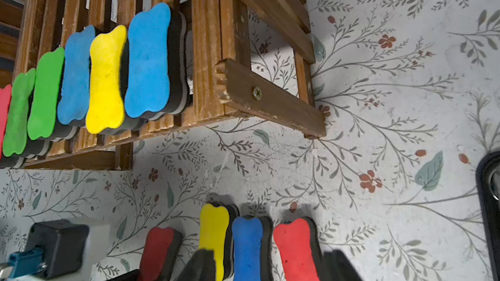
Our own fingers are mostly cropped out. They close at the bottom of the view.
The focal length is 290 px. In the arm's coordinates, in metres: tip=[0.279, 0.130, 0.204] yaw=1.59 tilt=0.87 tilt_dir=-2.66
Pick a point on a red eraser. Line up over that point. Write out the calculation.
Red eraser: pixel (296, 239)
Going straight down, the gripper lands at: (375, 218)
Gap right in the image ≈ -0.067 m
Gap up in the image ≈ -0.019 m
Image right, in the arm's axes = (cos(yaw), sin(yaw)) = (cos(1.59), sin(1.59)) = (-0.019, 1.000)
Image up, in the arm's axes = (-sin(yaw), cos(yaw)) = (-1.000, -0.019)
Move = gap right × image right + gap up × image up = -0.067 × (-0.019, 1.000) + (-0.019) × (-1.000, -0.019) = (0.020, -0.067) m
New position = tip + move = (0.279, 0.130) + (0.020, -0.067) = (0.299, 0.063) m
Length of the move = √(0.020² + (-0.067)²) = 0.070 m
Lined up already (within 0.02 m)? 0.070 ≥ 0.02, so no
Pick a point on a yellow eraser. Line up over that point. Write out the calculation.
Yellow eraser: pixel (105, 115)
Going straight down, the gripper lands at: (375, 218)
Gap right in the image ≈ -0.143 m
Gap up in the image ≈ 0.068 m
Image right, in the arm's axes = (cos(yaw), sin(yaw)) = (cos(1.59), sin(1.59)) = (-0.019, 1.000)
Image up, in the arm's axes = (-sin(yaw), cos(yaw)) = (-1.000, -0.019)
Move = gap right × image right + gap up × image up = -0.143 × (-0.019, 1.000) + 0.068 × (-1.000, -0.019) = (-0.065, -0.144) m
New position = tip + move = (0.279, 0.130) + (-0.065, -0.144) = (0.214, -0.014) m
Length of the move = √((-0.065)² + (-0.144)²) = 0.158 m
Lined up already (within 0.02 m)? 0.158 ≥ 0.02, so no
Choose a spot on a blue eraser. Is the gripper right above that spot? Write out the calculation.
Blue eraser: pixel (250, 229)
Going straight down, the gripper lands at: (375, 218)
Gap right in the image ≈ -0.118 m
Gap up in the image ≈ -0.012 m
Image right, in the arm's axes = (cos(yaw), sin(yaw)) = (cos(1.59), sin(1.59)) = (-0.019, 1.000)
Image up, in the arm's axes = (-sin(yaw), cos(yaw)) = (-1.000, -0.019)
Move = gap right × image right + gap up × image up = -0.118 × (-0.019, 1.000) + (-0.012) × (-1.000, -0.019) = (0.014, -0.118) m
New position = tip + move = (0.279, 0.130) + (0.014, -0.118) = (0.293, 0.012) m
Length of the move = √(0.014² + (-0.118)²) = 0.119 m
Lined up (within 0.02 m)? 0.119 ≥ 0.02, so no
